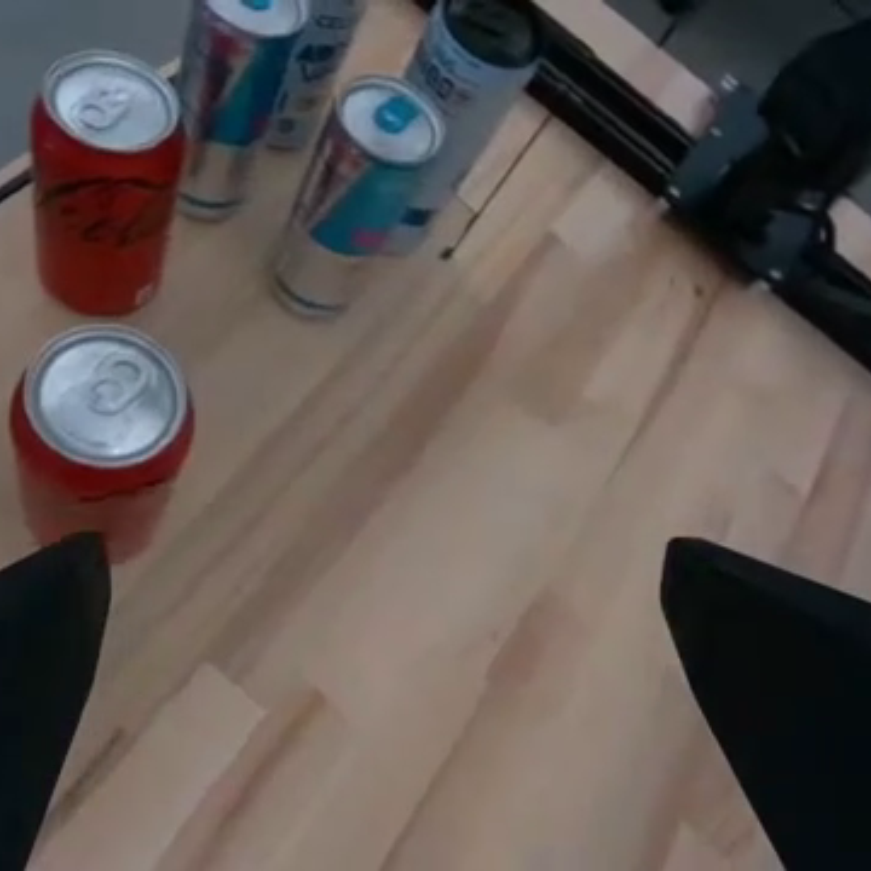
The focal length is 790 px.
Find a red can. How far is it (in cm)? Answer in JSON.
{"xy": [107, 136], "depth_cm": 31.6}
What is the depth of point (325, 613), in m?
0.441
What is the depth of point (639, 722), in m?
0.474
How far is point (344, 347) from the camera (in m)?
0.460
